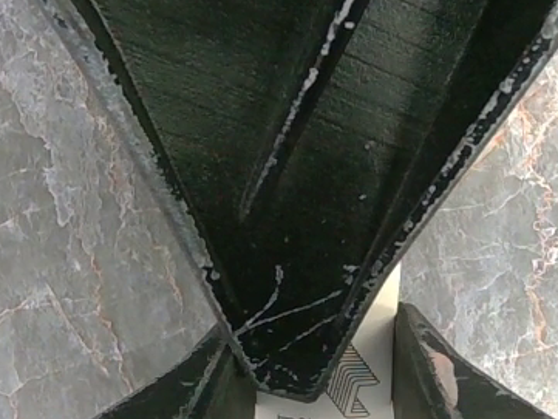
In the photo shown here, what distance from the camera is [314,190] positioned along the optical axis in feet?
0.304

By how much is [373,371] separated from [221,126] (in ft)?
0.228

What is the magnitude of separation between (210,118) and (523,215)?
13.8cm

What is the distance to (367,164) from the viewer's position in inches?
3.56

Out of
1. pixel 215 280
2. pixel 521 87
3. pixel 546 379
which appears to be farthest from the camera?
pixel 546 379

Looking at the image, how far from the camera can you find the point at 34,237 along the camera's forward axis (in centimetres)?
22.8

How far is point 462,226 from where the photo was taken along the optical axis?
20.2 centimetres

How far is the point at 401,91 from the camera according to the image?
85mm

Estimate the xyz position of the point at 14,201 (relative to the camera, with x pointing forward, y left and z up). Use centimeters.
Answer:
(23.0, 8.7, 0.2)

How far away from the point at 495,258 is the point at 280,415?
92 mm

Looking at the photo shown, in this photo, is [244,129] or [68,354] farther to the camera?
[68,354]

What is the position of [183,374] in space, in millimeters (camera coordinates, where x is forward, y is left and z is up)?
(103, 14, -25)

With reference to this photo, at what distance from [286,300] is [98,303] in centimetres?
13.8

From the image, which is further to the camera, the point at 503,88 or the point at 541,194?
the point at 541,194

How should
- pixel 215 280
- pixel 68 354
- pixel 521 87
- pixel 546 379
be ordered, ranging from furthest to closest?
pixel 68 354 > pixel 546 379 > pixel 215 280 > pixel 521 87

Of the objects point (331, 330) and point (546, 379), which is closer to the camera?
point (331, 330)

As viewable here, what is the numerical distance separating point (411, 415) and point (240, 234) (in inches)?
1.58

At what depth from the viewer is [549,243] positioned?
0.646 feet

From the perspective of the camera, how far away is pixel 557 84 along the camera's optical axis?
7.78 inches

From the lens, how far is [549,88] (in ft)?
0.650

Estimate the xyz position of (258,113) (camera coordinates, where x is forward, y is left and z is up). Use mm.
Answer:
(88, 2, 12)

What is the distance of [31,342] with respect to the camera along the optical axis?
228 millimetres

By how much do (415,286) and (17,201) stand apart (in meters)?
0.134
